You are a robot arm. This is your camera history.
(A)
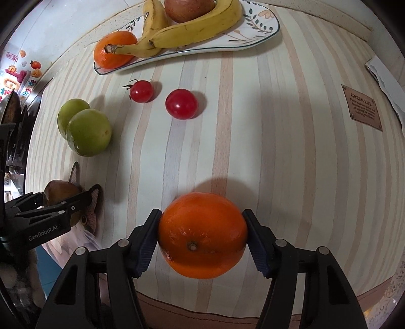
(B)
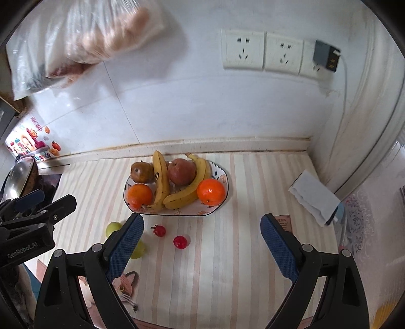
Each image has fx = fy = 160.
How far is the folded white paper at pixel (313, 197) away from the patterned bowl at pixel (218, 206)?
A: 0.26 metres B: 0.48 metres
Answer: A: 0.26 metres
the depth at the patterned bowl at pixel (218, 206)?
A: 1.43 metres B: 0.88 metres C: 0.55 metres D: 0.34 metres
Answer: D: 0.34 metres
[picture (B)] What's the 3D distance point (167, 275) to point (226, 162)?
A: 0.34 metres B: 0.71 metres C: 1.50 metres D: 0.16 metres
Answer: A: 0.34 metres
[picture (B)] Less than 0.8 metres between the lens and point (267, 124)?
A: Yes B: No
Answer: A: Yes
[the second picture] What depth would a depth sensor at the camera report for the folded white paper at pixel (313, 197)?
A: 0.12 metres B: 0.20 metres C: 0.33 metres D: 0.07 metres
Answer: C: 0.33 metres
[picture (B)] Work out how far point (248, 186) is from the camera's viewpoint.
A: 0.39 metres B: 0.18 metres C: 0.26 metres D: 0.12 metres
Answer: A: 0.39 metres
